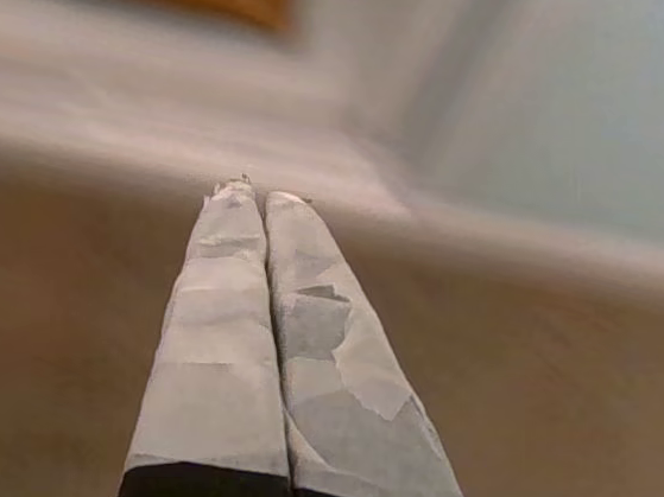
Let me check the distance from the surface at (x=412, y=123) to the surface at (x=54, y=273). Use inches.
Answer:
It's about 15.0 inches.
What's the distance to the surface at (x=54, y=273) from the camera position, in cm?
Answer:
74.9 centimetres.
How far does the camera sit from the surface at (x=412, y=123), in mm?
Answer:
Close to 662 millimetres.
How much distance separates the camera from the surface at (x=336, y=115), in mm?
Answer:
Around 803 millimetres.
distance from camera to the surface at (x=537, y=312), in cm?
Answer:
It's about 85.6 centimetres away.
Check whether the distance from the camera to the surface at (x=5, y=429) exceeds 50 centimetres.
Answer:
yes
